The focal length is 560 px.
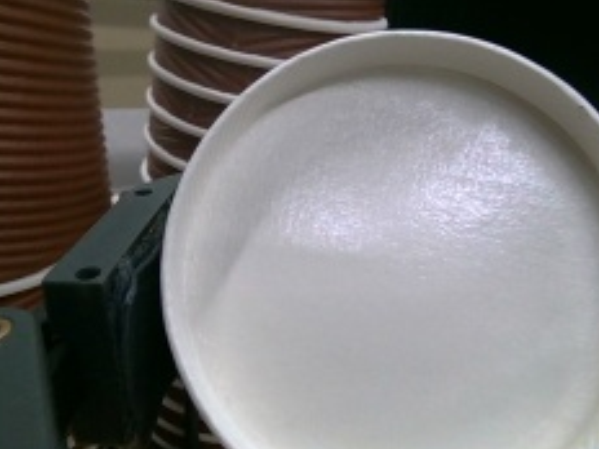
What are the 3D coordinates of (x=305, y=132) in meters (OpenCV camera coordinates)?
(0.001, -0.015, 0.092)

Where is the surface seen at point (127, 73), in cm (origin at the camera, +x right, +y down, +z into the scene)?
(-49.3, -43.8, 163.4)

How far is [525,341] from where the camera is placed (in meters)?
0.082

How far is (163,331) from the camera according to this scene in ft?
0.302

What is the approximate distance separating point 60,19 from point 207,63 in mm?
52

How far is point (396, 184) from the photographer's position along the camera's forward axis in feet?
0.297

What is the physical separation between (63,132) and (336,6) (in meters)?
0.092

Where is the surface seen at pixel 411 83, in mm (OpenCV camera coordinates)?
(19, -23, 91)

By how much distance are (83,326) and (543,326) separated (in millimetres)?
65

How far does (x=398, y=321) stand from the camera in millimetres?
86

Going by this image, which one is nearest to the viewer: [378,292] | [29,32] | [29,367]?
[29,367]

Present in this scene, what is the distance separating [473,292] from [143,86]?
1.713 metres

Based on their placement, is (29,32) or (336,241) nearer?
(336,241)

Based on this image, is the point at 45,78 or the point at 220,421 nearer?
the point at 220,421

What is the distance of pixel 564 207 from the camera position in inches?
3.37

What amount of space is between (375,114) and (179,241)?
0.037 metres

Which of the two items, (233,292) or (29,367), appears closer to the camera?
(29,367)

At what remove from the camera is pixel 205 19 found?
183 mm

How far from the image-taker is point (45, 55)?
14.3 centimetres

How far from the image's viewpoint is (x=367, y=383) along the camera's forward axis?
0.084m

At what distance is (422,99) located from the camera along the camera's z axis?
9.1 cm

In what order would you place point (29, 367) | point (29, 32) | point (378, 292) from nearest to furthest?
point (29, 367) < point (378, 292) < point (29, 32)
